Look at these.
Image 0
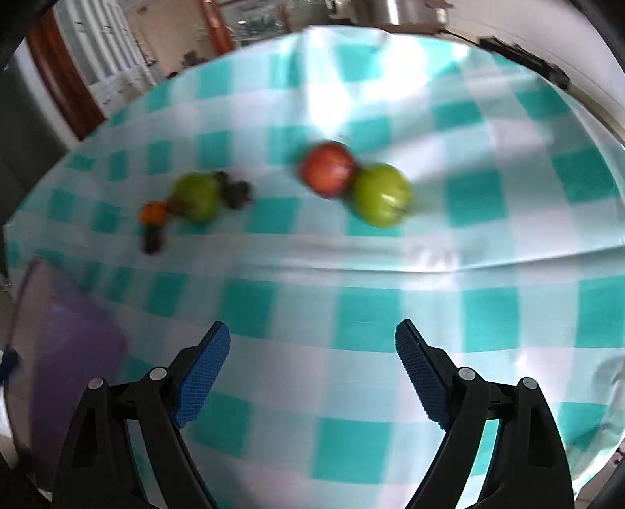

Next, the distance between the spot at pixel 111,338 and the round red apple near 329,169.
It comes to 32.2 centimetres.
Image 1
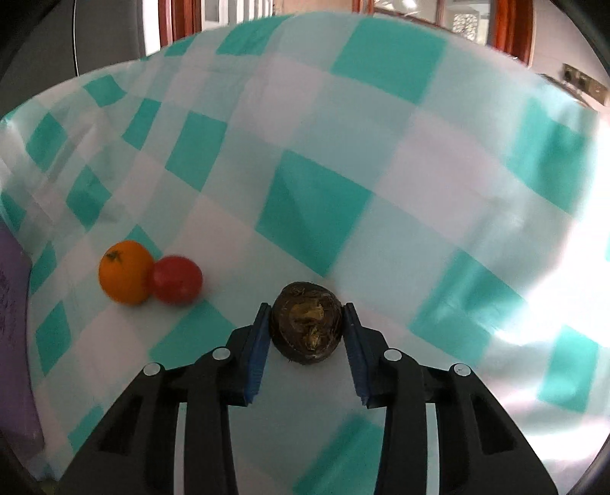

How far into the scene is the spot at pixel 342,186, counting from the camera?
It's roughly 12.0 centimetres from the lens.
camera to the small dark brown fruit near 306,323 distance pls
Roughly 9.9 centimetres from the viewpoint.
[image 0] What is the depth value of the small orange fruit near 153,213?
28.6 centimetres, roughly.
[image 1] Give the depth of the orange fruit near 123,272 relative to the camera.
I'd say 11.1 centimetres.
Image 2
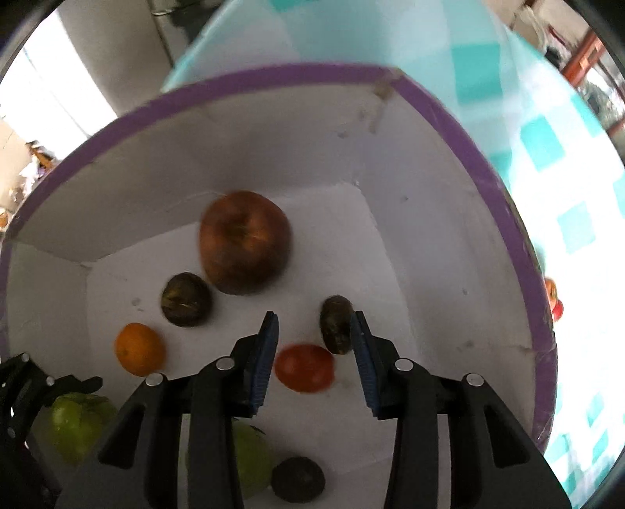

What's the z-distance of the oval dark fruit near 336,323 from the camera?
That's 13.5 centimetres.
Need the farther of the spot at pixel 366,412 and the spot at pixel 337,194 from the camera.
Looks like the spot at pixel 337,194.
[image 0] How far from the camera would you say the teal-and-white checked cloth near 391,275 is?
21.1 centimetres, roughly.
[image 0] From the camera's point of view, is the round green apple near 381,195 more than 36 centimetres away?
no
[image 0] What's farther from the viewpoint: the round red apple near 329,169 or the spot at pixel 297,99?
I'd go with the spot at pixel 297,99.
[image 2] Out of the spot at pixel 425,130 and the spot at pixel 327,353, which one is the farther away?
The spot at pixel 327,353, I'd say.
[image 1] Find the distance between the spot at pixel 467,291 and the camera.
Maybe 10.6 centimetres.
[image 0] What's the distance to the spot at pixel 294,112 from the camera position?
Close to 28.5 centimetres.
